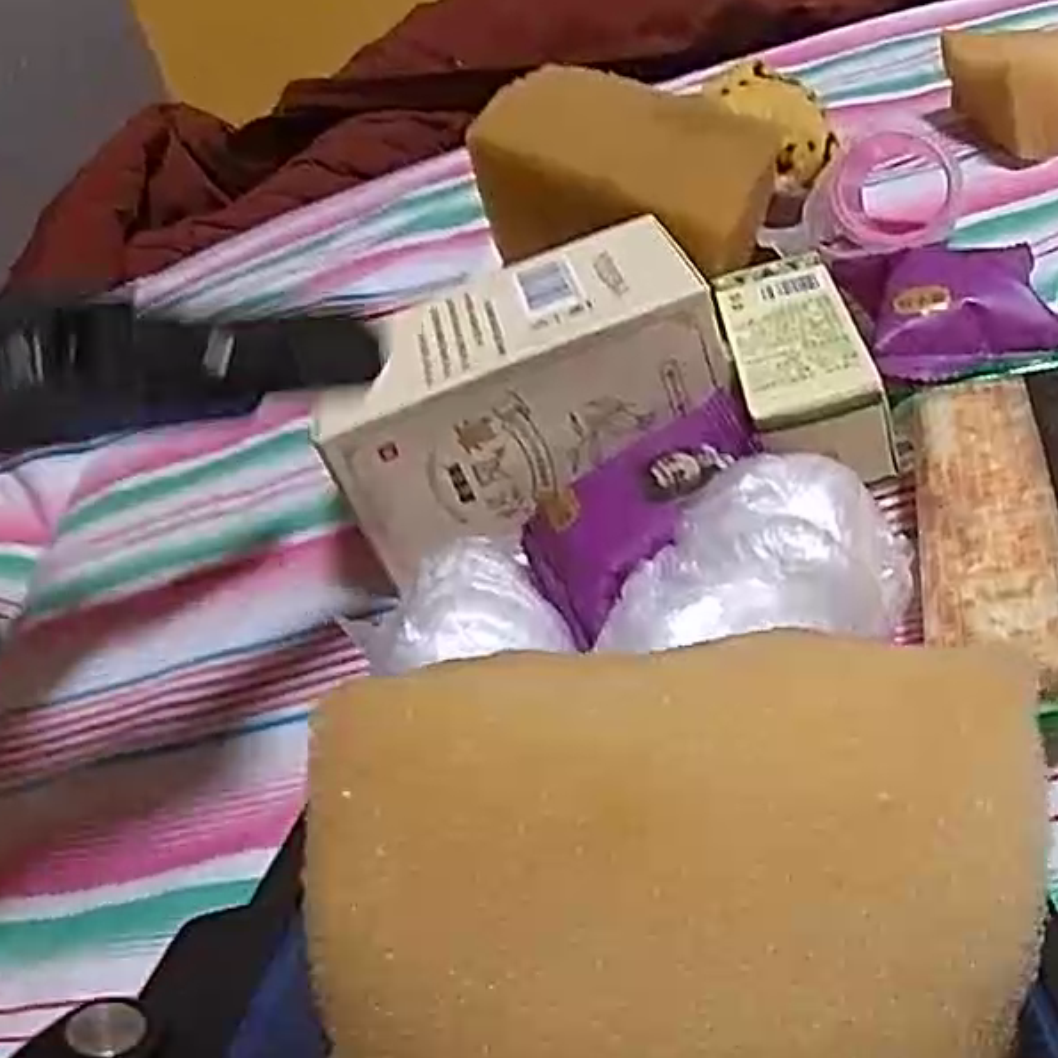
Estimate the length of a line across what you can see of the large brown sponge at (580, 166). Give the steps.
Actual size ≈ 9.0 cm
Edges: (470, 159), (775, 181)
Size in pixels = sqrt((775 - 470)^2 + (181 - 159)^2) = 306 px
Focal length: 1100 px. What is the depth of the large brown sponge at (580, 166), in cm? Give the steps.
Depth = focal length * actual size / size in pixels = 1100 * 9.0 / 306 = 32.4 cm
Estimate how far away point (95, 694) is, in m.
0.285
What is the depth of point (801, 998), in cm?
8.3
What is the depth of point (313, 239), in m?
0.499
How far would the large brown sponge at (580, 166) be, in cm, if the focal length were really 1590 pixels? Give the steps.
Depth = focal length * actual size / size in pixels = 1590 * 9.0 / 306 = 46.8 cm
